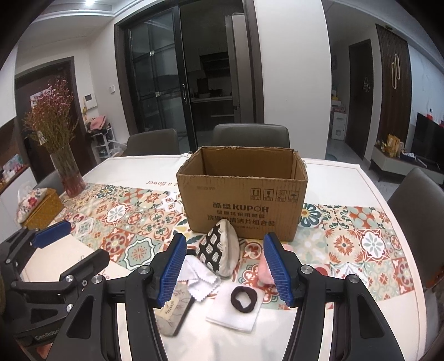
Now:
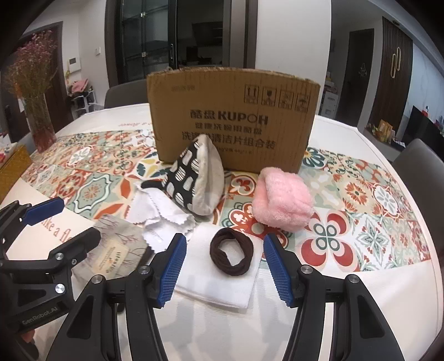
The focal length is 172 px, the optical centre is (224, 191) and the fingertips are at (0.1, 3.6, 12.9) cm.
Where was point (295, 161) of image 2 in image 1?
[291, 231]
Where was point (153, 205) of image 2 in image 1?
[192, 269]
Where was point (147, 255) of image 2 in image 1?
[191, 302]
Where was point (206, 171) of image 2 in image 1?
[227, 249]
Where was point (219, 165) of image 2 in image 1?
[236, 240]
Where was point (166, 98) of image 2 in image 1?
[193, 193]
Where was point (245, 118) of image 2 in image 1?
[252, 208]
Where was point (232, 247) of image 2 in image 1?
[243, 296]
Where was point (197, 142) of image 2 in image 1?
[220, 228]
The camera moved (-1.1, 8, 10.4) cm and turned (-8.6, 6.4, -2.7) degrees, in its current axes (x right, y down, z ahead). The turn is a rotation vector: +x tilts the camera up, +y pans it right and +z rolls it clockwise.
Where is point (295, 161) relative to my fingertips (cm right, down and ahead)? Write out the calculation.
Same point in image 1: (291, 231)
Lens distortion: too large to triangulate
Depth ≈ 23.3 cm
Right of the camera ≈ 10.3 cm
Down from the camera ≈ -4.4 cm
Offset = (right, down, depth) - fingertips = (10.3, -4.4, 23.3) - (0.1, 3.6, 12.9) = (10.2, -8.0, 10.4) cm
Between the fingers? no
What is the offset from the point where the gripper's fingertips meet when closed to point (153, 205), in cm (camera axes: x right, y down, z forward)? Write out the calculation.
Same point in image 1: (192, 269)
Lens distortion: too large to triangulate
Depth ≈ 19.7 cm
Right of the camera ≈ -8.8 cm
Down from the camera ≈ 1.7 cm
Offset = (right, down, depth) - fingertips = (-8.8, 1.7, 19.7) - (0.1, 3.6, 12.9) = (-8.9, -1.9, 6.8) cm
Between the fingers? no
